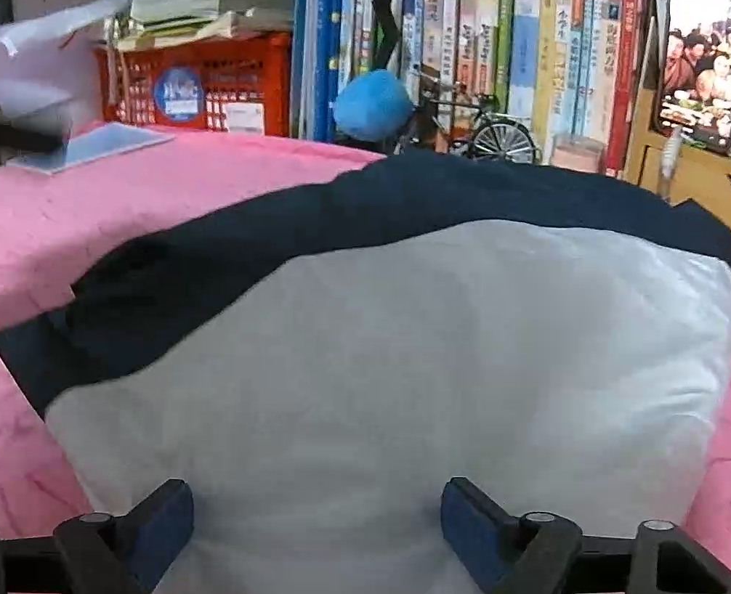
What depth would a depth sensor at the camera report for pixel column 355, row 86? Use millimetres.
Around 515 mm.
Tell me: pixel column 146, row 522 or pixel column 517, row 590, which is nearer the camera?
Pixel column 517, row 590.
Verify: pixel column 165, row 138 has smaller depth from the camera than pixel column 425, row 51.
No.
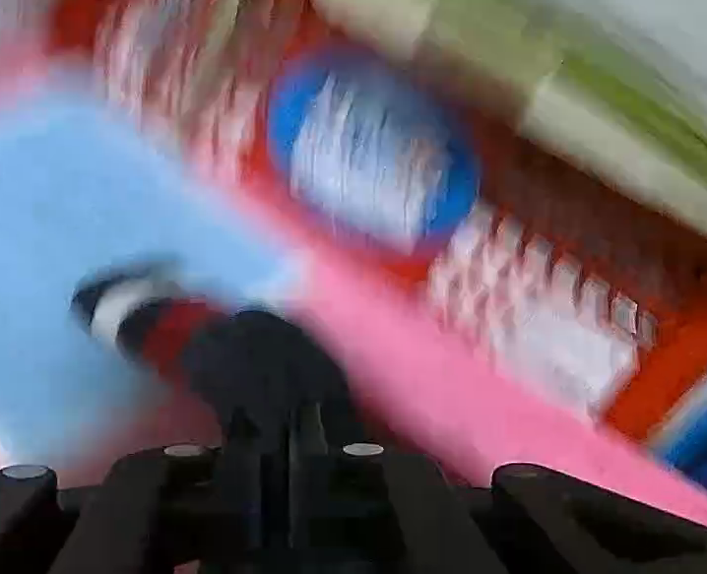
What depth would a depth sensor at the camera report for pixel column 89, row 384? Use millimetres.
Around 271 mm.
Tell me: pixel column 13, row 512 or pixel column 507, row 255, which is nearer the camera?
Pixel column 13, row 512.
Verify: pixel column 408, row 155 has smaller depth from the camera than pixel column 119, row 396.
No.
